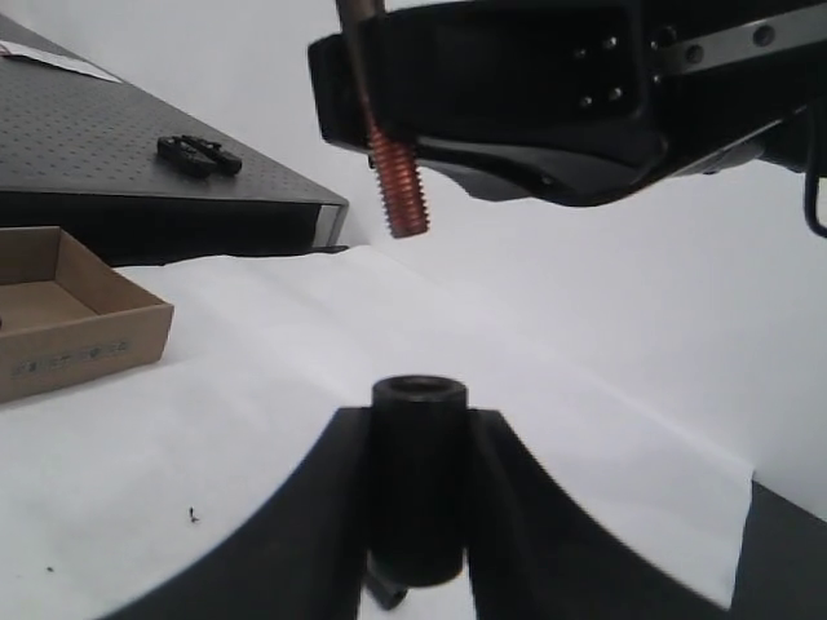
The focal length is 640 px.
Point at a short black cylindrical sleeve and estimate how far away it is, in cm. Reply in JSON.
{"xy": [419, 497], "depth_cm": 10.6}
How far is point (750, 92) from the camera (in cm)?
15.2
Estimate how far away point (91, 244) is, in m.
0.661
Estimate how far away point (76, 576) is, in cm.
30.9
